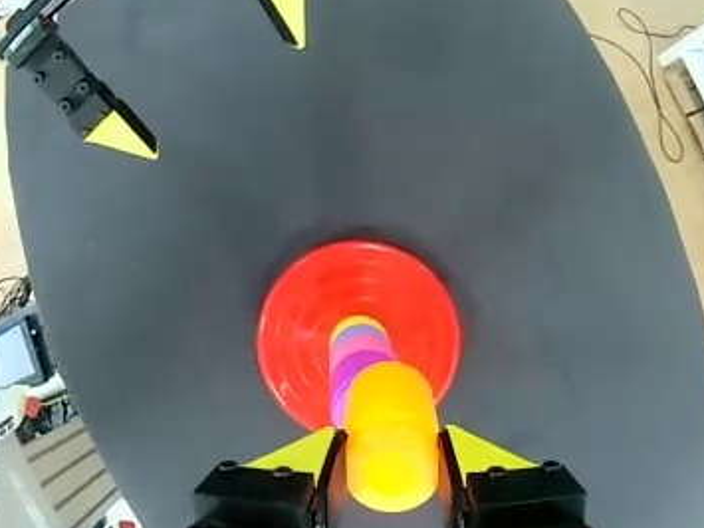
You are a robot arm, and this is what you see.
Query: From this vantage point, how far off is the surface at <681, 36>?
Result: Roughly 1145 millimeters.
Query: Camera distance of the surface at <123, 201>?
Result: Maybe 356 millimeters.
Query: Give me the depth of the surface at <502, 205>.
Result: 366 millimeters, roughly.
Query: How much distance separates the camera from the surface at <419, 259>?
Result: The surface at <419, 259> sits about 362 millimeters away.
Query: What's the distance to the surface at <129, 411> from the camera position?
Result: I'd estimate 348 millimeters.
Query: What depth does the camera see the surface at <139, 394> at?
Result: Estimated at 349 millimeters.
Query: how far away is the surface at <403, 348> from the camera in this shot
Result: I'd estimate 335 millimeters.
